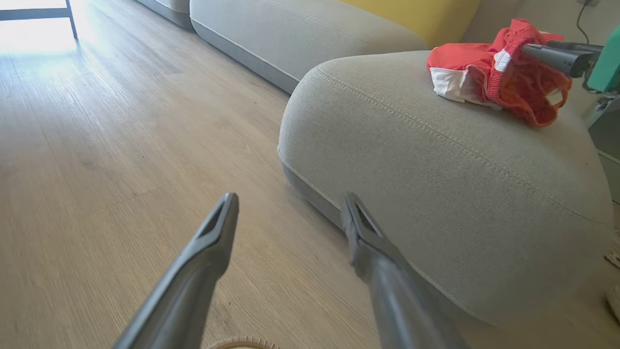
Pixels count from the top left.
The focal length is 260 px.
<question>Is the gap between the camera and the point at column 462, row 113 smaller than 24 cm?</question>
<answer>no</answer>
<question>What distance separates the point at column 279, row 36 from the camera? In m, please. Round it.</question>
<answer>Depth: 0.98 m.</answer>
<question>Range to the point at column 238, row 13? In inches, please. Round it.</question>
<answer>Roughly 42 in.</answer>
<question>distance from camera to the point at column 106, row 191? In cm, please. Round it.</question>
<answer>Roughly 55 cm.</answer>
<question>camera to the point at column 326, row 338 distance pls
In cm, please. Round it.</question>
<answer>The camera is 45 cm from the point at column 326, row 338.</answer>
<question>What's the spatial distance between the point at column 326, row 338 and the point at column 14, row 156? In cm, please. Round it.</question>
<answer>Somewhere around 81 cm.</answer>
